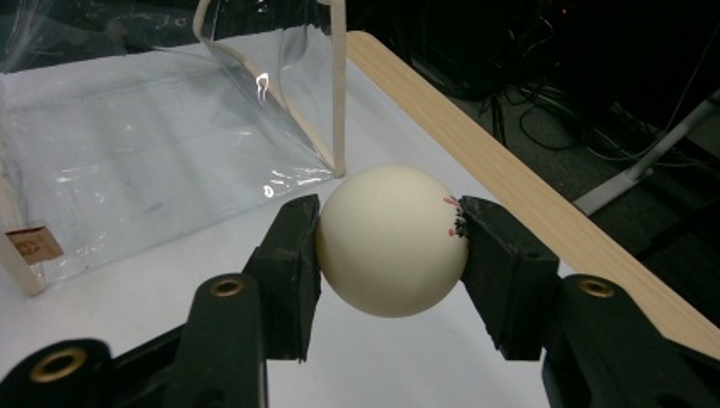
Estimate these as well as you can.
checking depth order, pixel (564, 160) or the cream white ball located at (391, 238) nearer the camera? the cream white ball located at (391, 238)
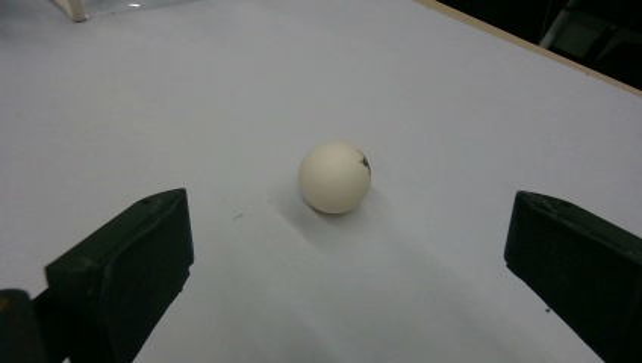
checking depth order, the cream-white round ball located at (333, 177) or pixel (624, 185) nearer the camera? the cream-white round ball located at (333, 177)
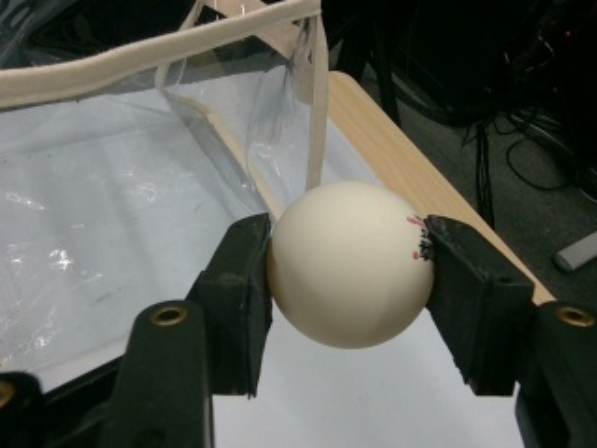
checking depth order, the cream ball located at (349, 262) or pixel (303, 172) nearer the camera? the cream ball located at (349, 262)
